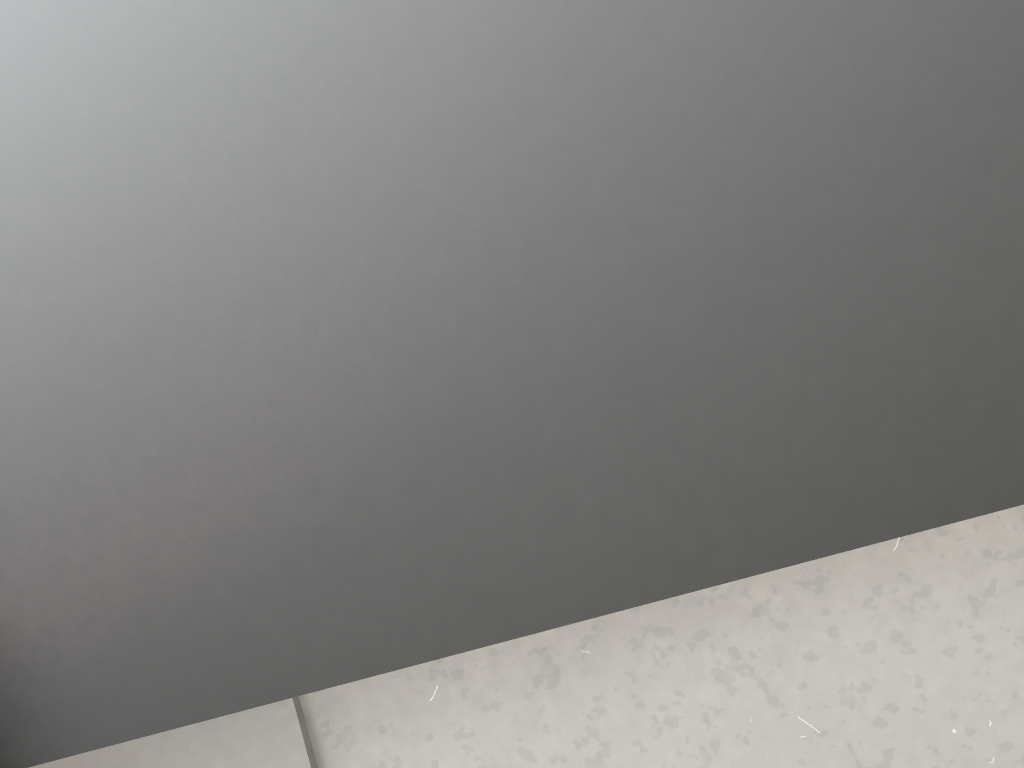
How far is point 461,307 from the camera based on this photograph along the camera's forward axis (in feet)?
1.820

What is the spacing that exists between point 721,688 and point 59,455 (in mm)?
334

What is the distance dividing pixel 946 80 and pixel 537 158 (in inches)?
3.20

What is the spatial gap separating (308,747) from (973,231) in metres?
0.320

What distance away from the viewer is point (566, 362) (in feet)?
1.918

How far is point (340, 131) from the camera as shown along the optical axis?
19.46 inches

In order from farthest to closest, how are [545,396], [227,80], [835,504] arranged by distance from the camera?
[835,504] → [545,396] → [227,80]

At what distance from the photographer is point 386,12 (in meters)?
0.470

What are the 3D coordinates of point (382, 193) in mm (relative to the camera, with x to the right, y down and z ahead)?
(-24, -35, 514)

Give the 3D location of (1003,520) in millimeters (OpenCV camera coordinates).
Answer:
(153, 42, 874)

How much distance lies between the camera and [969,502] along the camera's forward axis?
698 mm

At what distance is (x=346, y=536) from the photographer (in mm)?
622

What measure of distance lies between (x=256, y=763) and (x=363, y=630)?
0.174 m

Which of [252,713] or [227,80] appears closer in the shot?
[227,80]

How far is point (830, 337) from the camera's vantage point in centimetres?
60.7

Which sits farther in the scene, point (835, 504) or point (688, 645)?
point (688, 645)

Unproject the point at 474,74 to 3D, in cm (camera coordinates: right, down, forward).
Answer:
(-0.7, -5.4, 49.1)

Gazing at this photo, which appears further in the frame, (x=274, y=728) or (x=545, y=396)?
(x=274, y=728)

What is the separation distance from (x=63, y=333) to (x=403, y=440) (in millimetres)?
95

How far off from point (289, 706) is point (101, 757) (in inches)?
2.25

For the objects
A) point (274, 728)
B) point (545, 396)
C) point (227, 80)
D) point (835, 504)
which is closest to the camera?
point (227, 80)

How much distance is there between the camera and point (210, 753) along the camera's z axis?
0.827 meters

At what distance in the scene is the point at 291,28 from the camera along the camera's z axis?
1.530 ft
